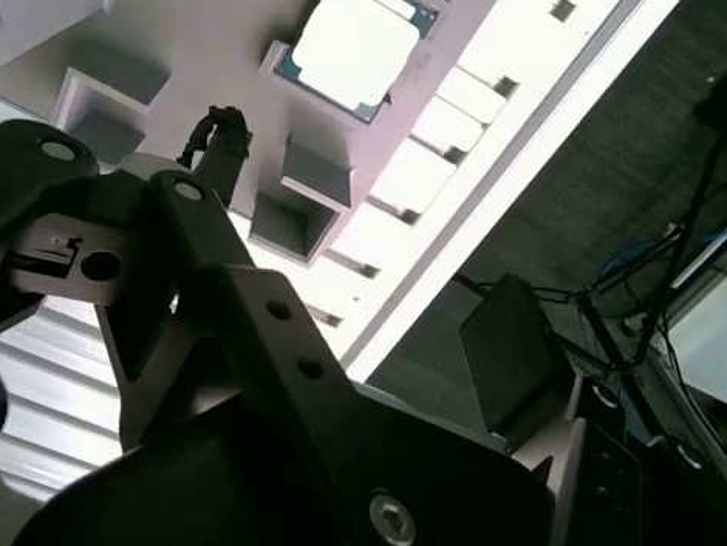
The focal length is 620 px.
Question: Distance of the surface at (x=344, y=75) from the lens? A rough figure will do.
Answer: 26 cm.

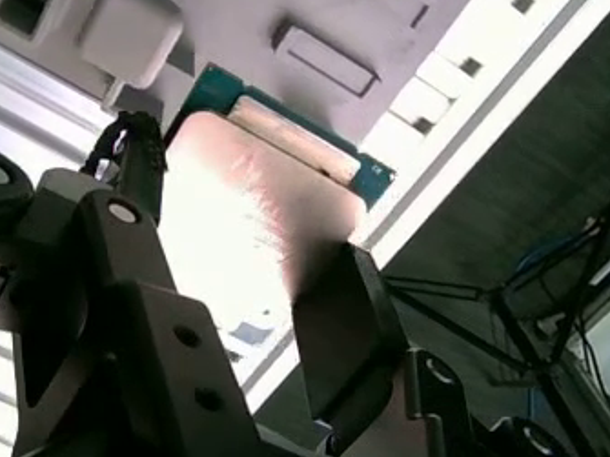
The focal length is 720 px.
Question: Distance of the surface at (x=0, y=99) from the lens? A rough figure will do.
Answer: 39 cm.

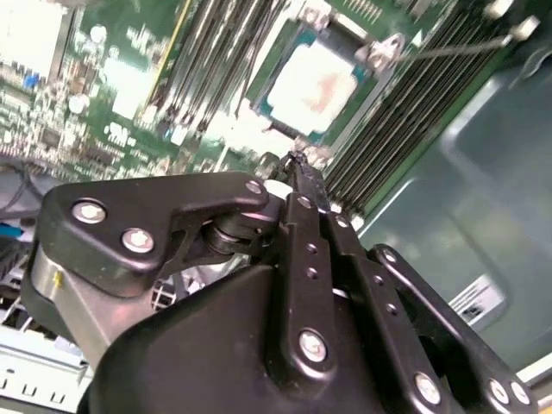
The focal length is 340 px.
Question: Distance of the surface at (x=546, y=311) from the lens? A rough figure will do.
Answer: 13 cm.

